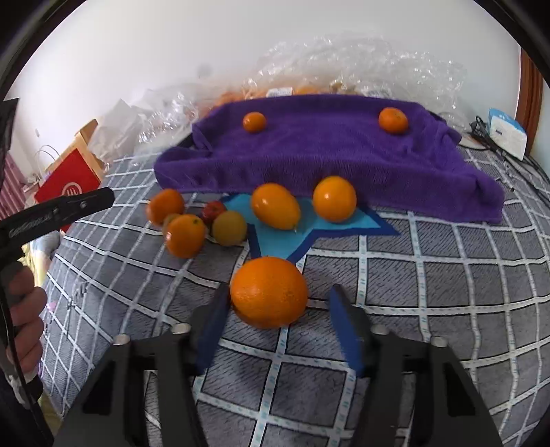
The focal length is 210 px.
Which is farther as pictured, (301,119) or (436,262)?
(301,119)

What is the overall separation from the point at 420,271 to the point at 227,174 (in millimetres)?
176

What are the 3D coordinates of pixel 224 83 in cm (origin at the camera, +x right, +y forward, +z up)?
(-13.9, 42.7, 38.1)

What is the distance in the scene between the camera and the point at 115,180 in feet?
0.98

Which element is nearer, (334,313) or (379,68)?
(334,313)

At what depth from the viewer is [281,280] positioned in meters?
0.10

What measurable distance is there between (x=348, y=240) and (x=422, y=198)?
2.86 inches

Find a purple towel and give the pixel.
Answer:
[327, 151]

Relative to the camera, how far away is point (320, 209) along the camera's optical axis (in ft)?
0.49

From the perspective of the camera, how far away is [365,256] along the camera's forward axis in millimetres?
135

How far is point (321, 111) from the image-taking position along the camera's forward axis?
0.931 ft

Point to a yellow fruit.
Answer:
(229, 228)

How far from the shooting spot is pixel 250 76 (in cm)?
35.2

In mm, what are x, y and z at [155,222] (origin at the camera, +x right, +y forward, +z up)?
(-118, 176, 11)

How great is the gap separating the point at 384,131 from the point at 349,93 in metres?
0.11

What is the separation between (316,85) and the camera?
1.092ft

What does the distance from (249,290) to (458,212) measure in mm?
174

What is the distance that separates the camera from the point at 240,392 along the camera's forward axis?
0.303 ft

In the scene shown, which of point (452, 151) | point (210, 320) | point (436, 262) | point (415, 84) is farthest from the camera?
point (415, 84)
